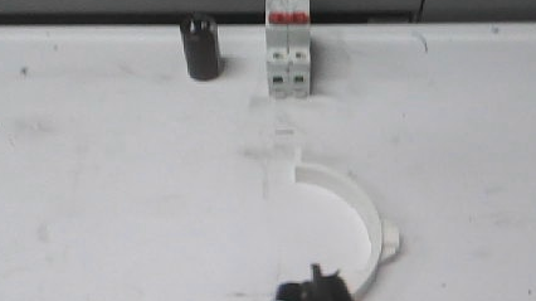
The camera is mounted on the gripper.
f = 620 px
What does the dark cylinder measure across? (Unit: cm)
2.8

Looking at this picture, how long is the dark cylinder? (Unit: cm)
5.6

